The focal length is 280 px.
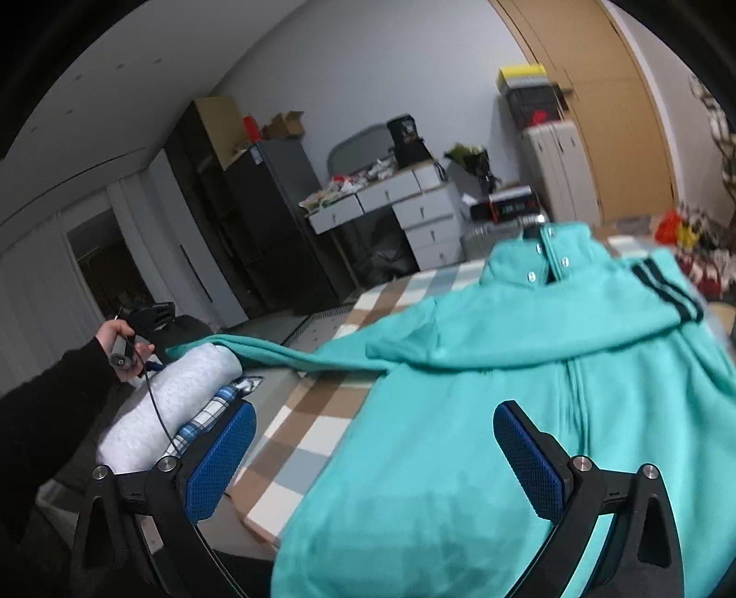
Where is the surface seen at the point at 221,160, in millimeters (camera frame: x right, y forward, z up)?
(-1210, 1722, 1240)

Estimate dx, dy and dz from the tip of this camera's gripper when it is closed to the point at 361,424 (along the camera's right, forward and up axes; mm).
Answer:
(-18, 173, -81)

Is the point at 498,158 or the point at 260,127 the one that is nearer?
the point at 498,158

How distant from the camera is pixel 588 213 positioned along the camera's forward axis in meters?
1.04

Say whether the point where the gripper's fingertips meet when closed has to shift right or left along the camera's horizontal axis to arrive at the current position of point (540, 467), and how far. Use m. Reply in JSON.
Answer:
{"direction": "right", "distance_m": 0.048}

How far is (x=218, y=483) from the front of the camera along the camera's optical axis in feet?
0.23

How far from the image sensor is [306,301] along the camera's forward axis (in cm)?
213.9

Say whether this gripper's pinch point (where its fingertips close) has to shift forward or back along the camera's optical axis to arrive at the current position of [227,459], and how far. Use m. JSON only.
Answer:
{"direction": "back", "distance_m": 0.051}

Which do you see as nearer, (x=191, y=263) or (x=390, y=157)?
(x=390, y=157)

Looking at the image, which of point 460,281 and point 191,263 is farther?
point 191,263

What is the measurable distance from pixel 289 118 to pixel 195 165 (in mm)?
944

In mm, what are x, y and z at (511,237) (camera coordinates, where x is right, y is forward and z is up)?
(592, 1119, 364)

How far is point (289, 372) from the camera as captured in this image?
453 millimetres

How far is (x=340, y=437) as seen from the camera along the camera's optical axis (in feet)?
1.04

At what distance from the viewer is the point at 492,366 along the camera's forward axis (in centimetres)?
30.0

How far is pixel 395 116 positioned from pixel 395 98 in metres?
0.14

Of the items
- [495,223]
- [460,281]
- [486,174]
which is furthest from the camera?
[486,174]

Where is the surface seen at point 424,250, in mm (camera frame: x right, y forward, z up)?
(276, 1599, 397)

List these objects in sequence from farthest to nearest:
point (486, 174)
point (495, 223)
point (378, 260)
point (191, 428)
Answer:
point (378, 260) > point (486, 174) > point (495, 223) > point (191, 428)

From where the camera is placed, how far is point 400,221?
1.53 metres

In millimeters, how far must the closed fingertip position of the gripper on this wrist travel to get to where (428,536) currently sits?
135

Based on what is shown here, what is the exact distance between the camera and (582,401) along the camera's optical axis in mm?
200

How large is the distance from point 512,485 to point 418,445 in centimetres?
10.2

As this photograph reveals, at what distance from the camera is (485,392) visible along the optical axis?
27.4 centimetres

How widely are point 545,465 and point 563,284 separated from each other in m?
0.37

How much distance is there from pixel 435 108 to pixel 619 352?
1.84 m

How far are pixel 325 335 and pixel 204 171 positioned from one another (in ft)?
5.80
